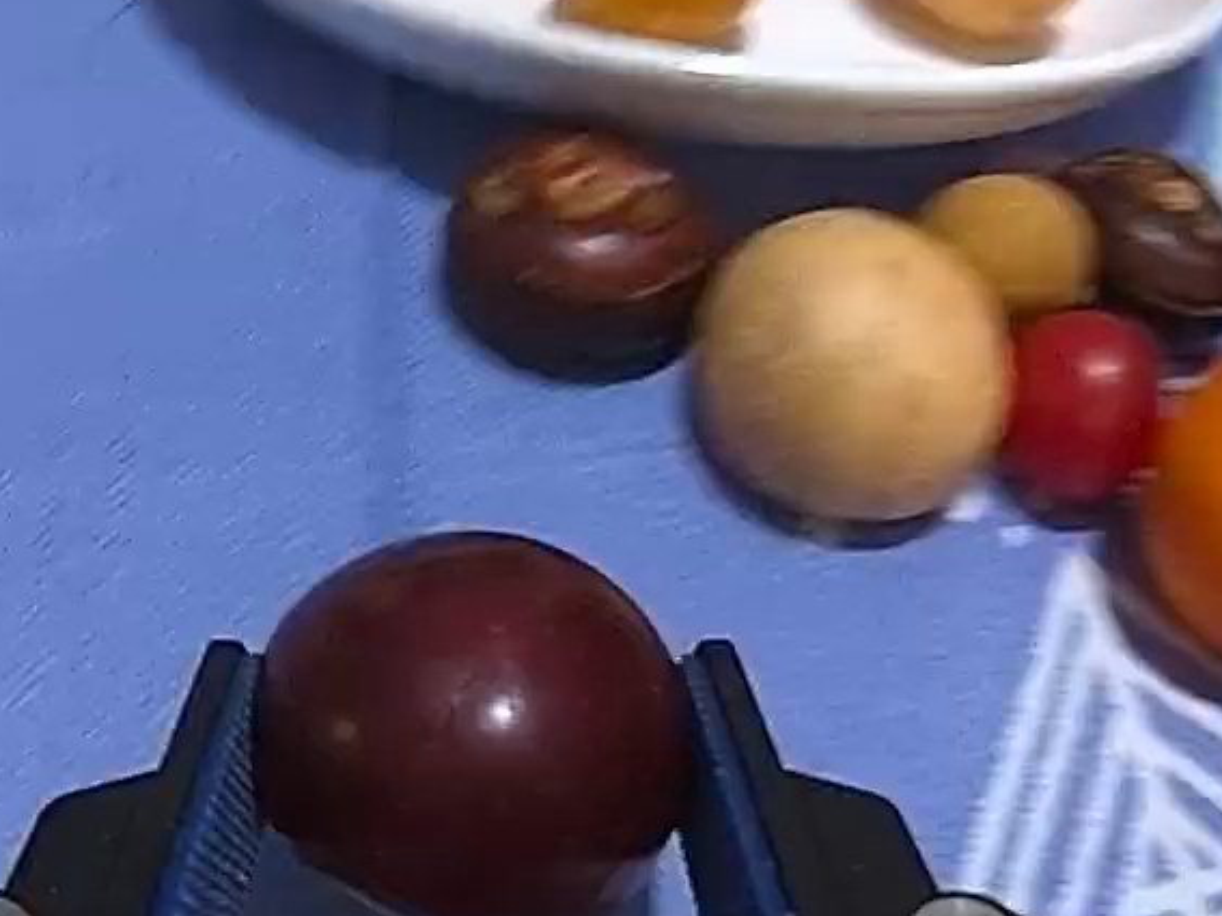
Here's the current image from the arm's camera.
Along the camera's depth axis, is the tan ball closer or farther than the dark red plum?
farther
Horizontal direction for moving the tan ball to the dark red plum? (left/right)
left
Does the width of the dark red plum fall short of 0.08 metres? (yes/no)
yes
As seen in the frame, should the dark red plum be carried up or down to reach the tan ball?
up
